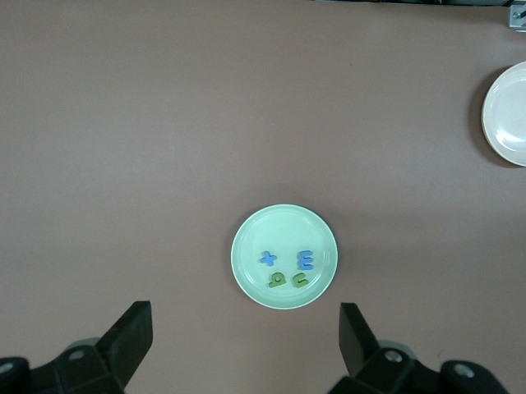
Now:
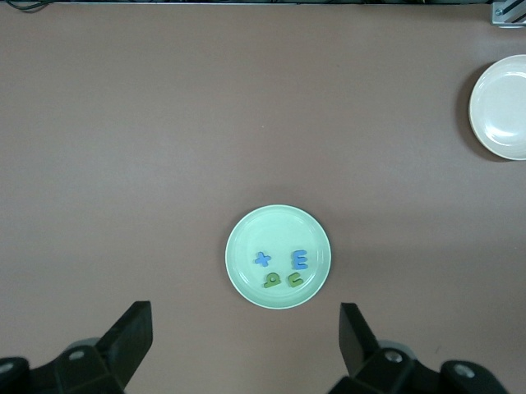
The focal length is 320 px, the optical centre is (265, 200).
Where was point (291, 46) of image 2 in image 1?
[304, 43]
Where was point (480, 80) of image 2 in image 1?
[494, 84]
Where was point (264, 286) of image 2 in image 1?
[268, 285]
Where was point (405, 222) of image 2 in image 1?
[413, 225]
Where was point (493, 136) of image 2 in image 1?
[504, 142]
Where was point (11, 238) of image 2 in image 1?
[13, 230]
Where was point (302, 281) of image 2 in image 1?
[307, 281]
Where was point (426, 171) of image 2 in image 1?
[436, 175]
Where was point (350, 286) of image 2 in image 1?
[355, 288]
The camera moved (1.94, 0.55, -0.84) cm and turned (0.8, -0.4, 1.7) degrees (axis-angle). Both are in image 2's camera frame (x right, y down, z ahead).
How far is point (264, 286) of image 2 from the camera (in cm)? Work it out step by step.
Match in image 1: (268, 285)
Lens distortion: small
Without the rotation = (268, 285) rotated by (-0.8, 0.4, -1.7) degrees = (273, 290)
Parallax in x = 273 - 264 = 9 px, too small to triangulate
Depth ≈ 62.4 cm
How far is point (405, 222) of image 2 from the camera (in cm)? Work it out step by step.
Match in image 1: (413, 225)
Lens distortion: small
Without the rotation = (413, 225) rotated by (-0.8, 0.4, -1.7) degrees = (417, 225)
Parallax in x = 417 - 405 = 12 px
Pixels from centre = 417 - 265 = 152 px
Depth = (focal length · move right - pixels from centre · move ahead) / parallax = (320 · 1.94 - 152 · (-0.84)) / 12 = (620.8 - (-127.68)) / 12 = 748.48 / 12 = 62.4 cm
